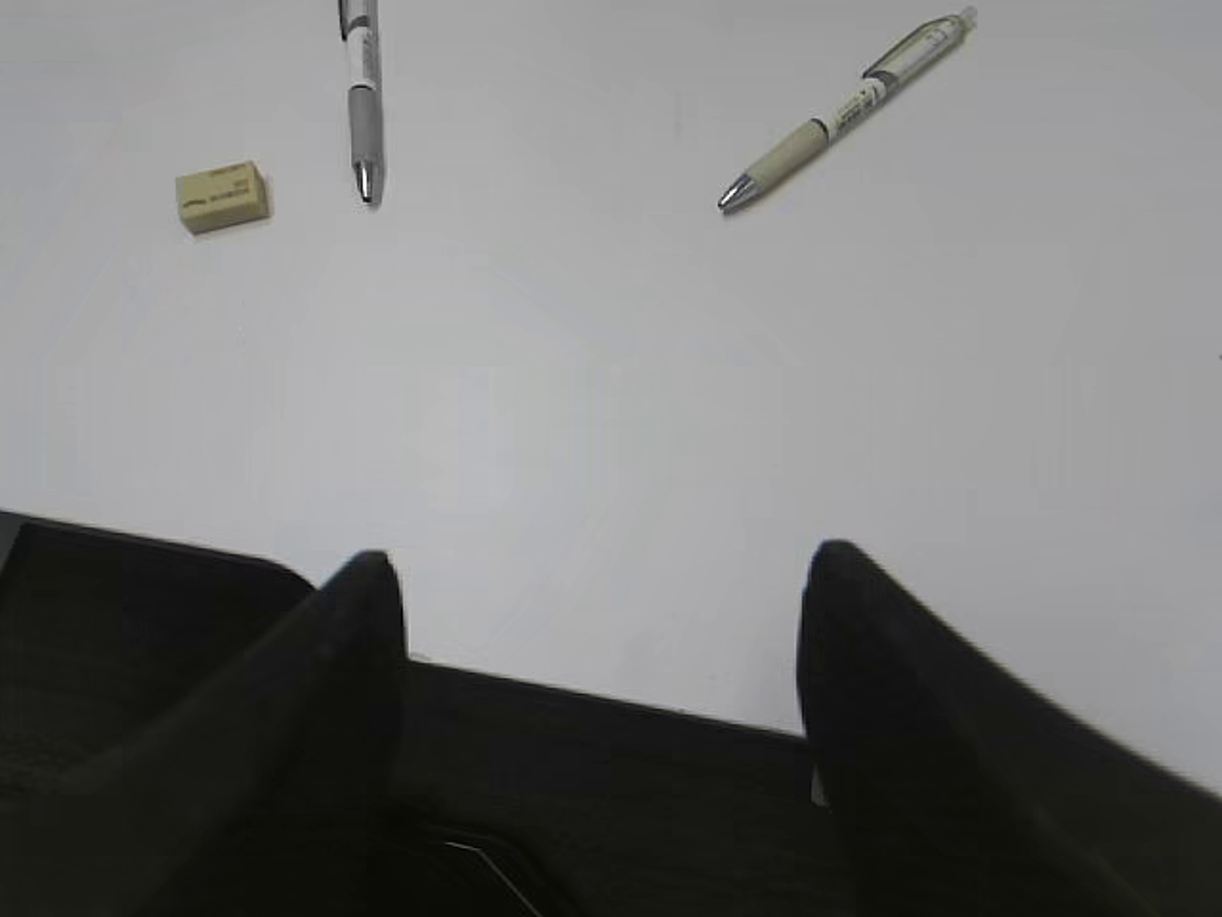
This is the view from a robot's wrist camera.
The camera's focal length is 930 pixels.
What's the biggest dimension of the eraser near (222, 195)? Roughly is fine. Roughly 0.04 metres
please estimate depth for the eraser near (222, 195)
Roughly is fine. Roughly 0.38 metres
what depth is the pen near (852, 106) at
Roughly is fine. Roughly 0.38 metres
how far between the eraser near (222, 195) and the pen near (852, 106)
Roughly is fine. Roughly 0.26 metres
